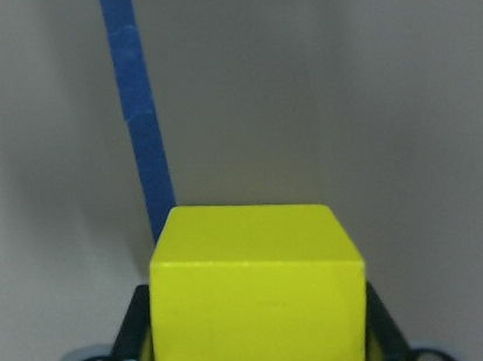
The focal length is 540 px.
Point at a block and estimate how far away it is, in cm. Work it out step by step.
Position in the image: (259, 284)
Edge pixels: (151, 300), (364, 300)
Span in pixels = 364 - 151 = 213 px
Physical span ≈ 5.1 cm
Depth = focal length * physical span / span in pixels = 540 * 5.1 / 213 = 12.9 cm
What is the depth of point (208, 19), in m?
0.168
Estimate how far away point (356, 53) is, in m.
0.167
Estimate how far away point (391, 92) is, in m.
0.168
